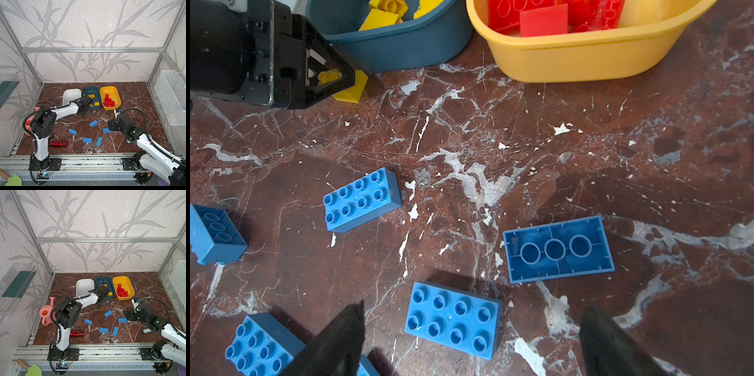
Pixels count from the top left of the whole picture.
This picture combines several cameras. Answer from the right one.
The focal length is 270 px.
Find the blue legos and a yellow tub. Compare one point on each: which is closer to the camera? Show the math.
Blue legos: pixel (212, 233), depth ≈ 26.5 cm
Yellow tub: pixel (591, 55), depth ≈ 18.6 cm
Comparison: 18.6 < 26.5
Closer: yellow tub
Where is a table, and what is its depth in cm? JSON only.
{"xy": [716, 171], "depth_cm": 18.3}
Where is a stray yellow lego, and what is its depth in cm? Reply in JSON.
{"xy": [354, 92], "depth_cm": 28.7}
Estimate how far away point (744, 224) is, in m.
0.17
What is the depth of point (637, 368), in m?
0.06
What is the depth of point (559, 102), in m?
0.23
